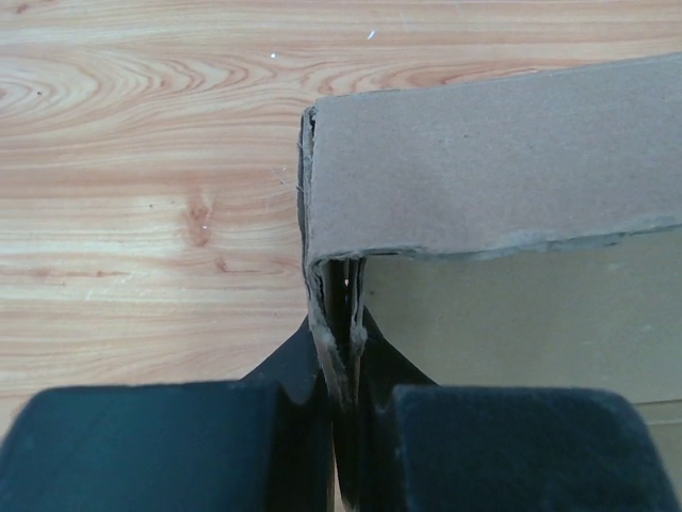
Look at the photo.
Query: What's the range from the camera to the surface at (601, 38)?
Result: About 252 mm
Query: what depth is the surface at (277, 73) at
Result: About 266 mm
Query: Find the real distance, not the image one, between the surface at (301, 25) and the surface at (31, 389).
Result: About 279 mm
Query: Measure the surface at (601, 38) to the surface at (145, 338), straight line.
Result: About 329 mm
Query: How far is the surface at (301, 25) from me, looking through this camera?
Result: About 270 mm
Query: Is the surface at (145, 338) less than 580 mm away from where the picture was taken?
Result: Yes
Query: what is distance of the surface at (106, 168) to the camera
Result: About 263 mm
